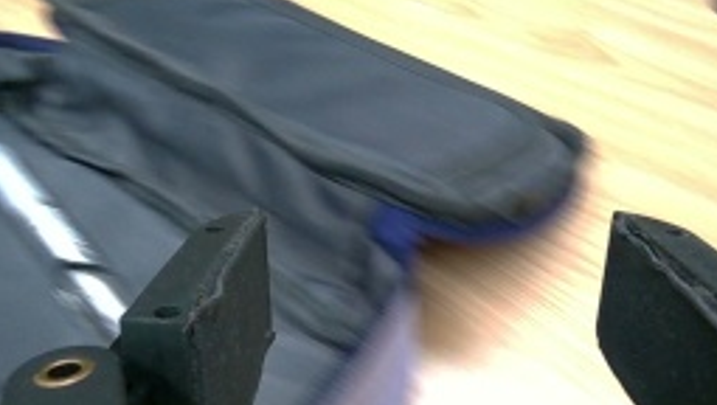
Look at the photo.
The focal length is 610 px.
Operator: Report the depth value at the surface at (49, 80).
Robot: About 24.7 centimeters
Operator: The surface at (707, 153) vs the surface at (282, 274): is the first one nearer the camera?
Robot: No
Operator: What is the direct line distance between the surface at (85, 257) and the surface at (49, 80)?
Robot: About 8.8 centimeters
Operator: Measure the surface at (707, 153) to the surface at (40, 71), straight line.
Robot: About 26.2 centimeters
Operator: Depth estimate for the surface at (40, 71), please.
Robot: About 24.4 centimeters
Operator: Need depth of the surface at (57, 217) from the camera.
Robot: About 20.9 centimeters
